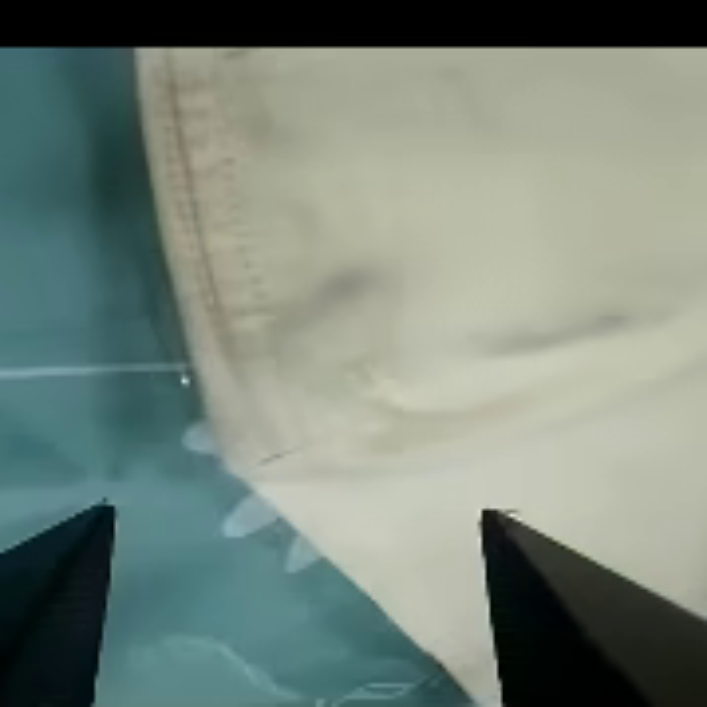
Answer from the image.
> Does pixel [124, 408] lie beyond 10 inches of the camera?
No
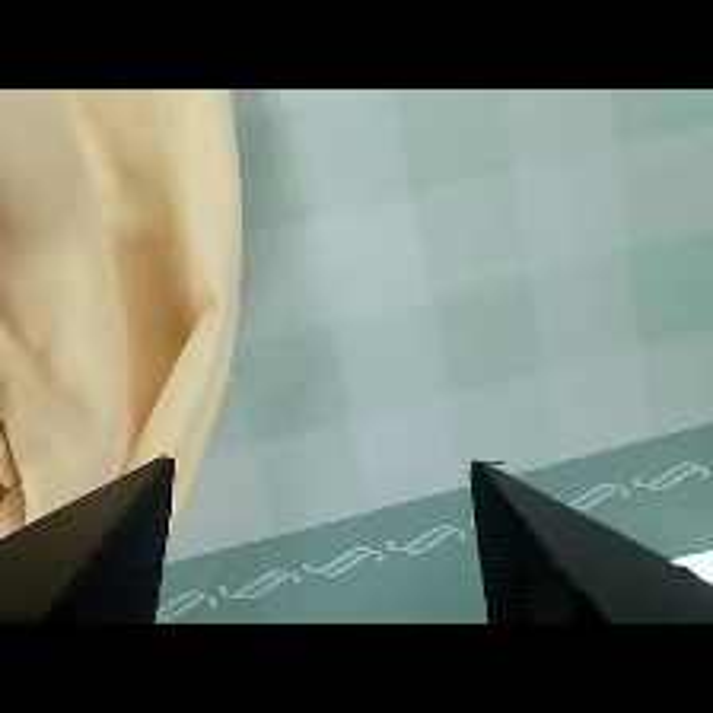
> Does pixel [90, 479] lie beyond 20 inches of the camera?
No
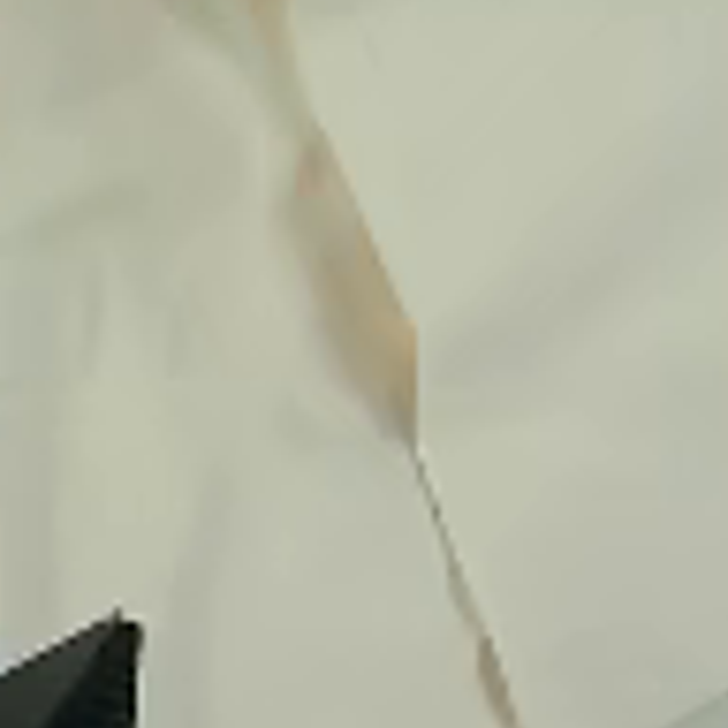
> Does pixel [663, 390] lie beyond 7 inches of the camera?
Yes
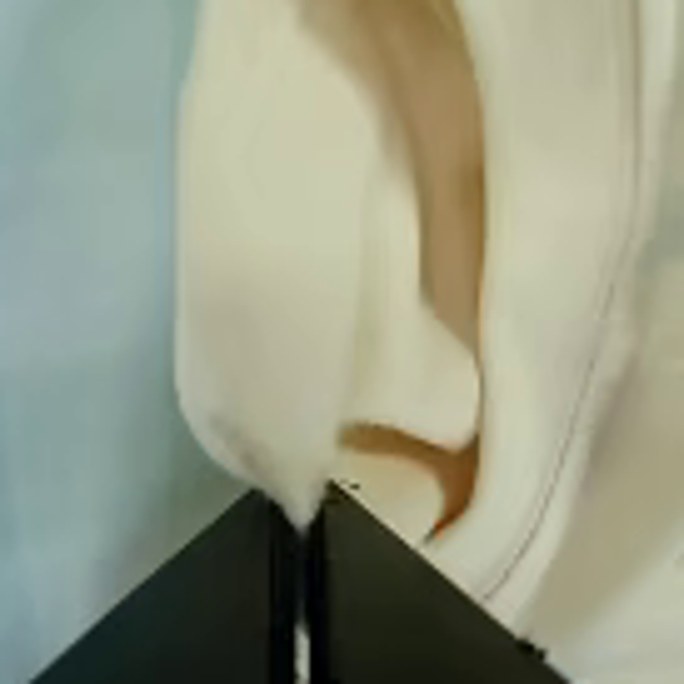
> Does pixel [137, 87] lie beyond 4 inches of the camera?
Yes
